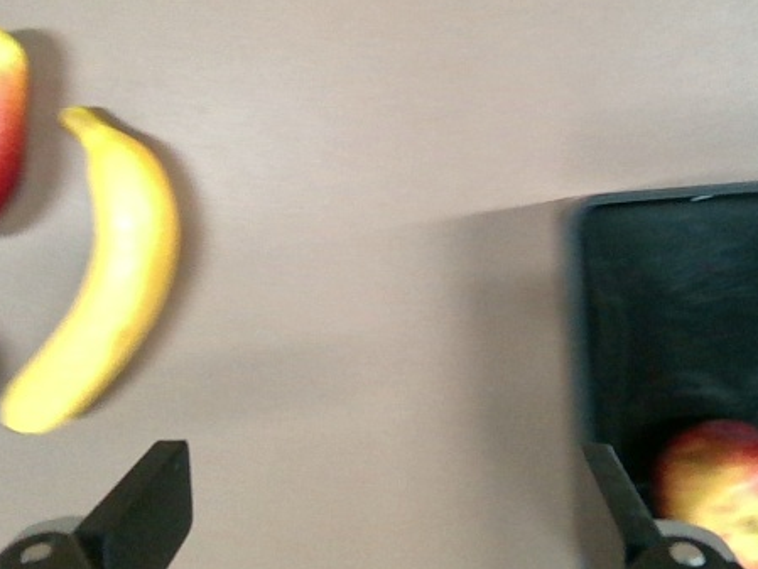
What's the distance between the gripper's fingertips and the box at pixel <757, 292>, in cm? approx 26.8 centimeters
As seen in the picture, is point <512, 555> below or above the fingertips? below
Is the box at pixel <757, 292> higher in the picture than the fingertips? yes
